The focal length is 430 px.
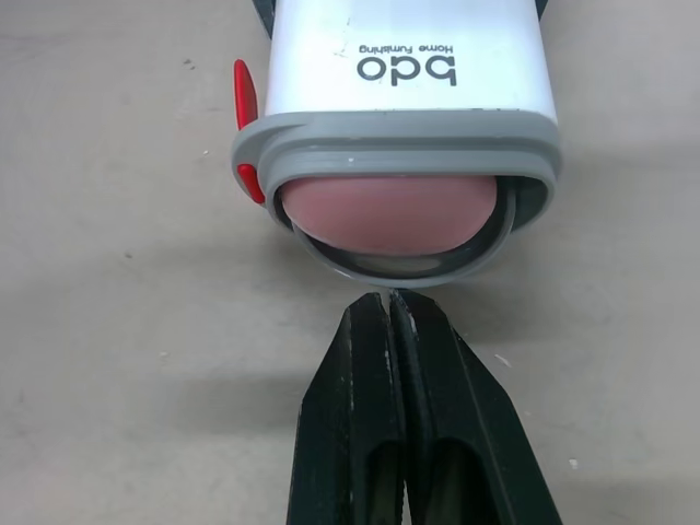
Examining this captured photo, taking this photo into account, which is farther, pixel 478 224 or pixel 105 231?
pixel 105 231

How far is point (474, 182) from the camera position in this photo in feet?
0.270

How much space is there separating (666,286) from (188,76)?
14.7cm

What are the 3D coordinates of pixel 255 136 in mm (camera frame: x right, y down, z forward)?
(-19, -25, 83)

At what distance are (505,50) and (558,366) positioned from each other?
0.073 meters

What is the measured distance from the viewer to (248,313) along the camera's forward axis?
0.107 m

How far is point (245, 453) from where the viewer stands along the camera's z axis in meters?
0.097

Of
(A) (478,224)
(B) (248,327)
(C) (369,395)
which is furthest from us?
(B) (248,327)

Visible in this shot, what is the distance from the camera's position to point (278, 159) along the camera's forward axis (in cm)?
8.2

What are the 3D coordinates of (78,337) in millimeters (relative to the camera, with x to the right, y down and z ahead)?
(-68, 18, 105)

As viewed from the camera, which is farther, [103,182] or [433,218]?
[103,182]

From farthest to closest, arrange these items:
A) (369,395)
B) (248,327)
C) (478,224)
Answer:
(248,327) → (478,224) → (369,395)

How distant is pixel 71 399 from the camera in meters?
0.100

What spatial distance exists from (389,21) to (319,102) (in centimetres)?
2.4

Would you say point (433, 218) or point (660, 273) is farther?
point (660, 273)

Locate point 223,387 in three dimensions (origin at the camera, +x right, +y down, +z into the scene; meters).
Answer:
(-0.030, 0.030, 0.102)

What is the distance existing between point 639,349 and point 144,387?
0.121m

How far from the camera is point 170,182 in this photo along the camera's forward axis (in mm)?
119

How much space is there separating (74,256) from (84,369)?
0.098 feet

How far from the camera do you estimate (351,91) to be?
0.081m

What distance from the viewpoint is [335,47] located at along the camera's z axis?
0.277 feet

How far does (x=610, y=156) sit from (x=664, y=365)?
0.058 metres

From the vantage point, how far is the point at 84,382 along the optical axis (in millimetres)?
102
